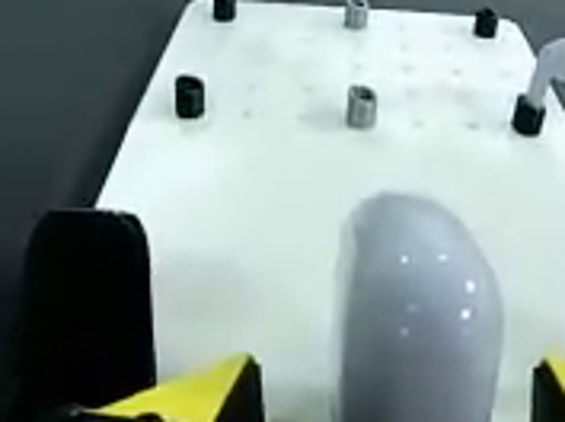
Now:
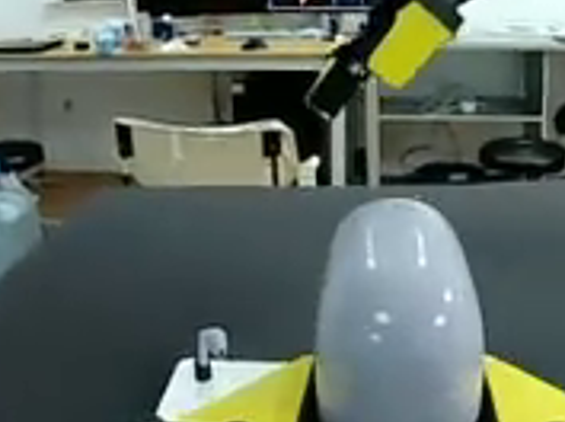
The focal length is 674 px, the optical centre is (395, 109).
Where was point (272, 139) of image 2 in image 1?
out of view
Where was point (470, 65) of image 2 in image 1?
out of view
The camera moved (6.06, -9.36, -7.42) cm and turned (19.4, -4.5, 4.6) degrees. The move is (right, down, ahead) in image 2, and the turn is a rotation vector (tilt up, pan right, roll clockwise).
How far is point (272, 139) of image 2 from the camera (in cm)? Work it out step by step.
Same point in image 1: out of view, so can't triangulate
Estimated depth: about 152.6 cm
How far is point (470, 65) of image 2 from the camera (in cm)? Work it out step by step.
Same point in image 1: out of view, so can't triangulate
Estimated depth: about 280.1 cm
